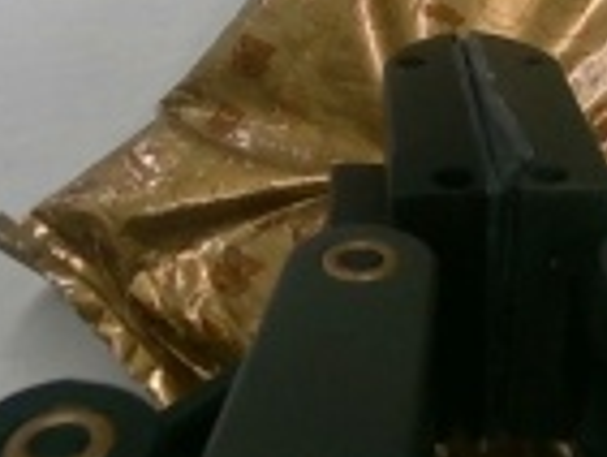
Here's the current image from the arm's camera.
Measured in 3D, the distance from the spot at pixel (484, 71) to the spot at pixel (333, 122) is 2 cm.
Measured from the camera, the spot at pixel (213, 200) is 10 cm away.
In the depth comparison of the spot at pixel (333, 122) and the spot at pixel (574, 329), the closer one is the spot at pixel (574, 329).
Measured from the camera, the spot at pixel (299, 209) is 10 cm away.
In this image, the depth of the spot at pixel (484, 71) is roughly 10 cm.
Seen from the camera, the spot at pixel (325, 135) lies at a depth of 11 cm.
The estimated depth of the spot at pixel (170, 364) from the camera is 10 cm.
